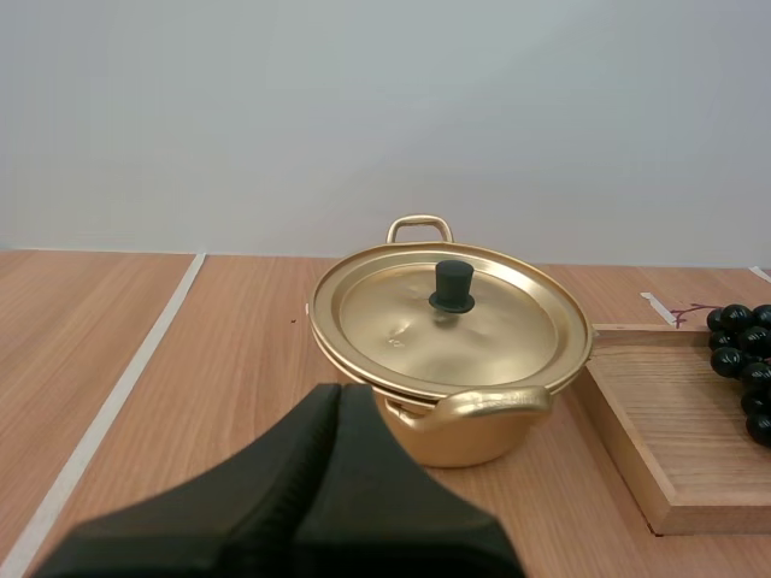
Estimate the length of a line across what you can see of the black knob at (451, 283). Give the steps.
True span ≈ 3.1 cm
Opposite edges: (451, 260), (451, 312)
Apparent span = 312 − 260 = 52 px
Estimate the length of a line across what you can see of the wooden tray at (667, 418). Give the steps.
True span ≈ 15.7 cm
Opposite edges: (624, 325), (735, 533)
Apparent span = √((735 − 624)² + (533 − 325)²) = 236 px
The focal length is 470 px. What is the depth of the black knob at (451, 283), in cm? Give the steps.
Depth = focal length × true span / apparent span = 470 × 3.1 / 52 = 28.0 cm
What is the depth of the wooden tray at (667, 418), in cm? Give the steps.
Depth = focal length × true span / apparent span = 470 × 15.7 / 236 = 31.3 cm
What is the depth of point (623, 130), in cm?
43.9
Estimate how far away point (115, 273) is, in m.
0.434
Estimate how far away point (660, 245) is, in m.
0.505
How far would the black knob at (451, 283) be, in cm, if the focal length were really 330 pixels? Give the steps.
Depth = focal length × true span / apparent span = 330 × 3.1 / 52 = 19.7 cm
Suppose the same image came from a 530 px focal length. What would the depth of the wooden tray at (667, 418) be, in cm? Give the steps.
Depth = focal length × true span / apparent span = 530 × 15.7 / 236 = 35.3 cm
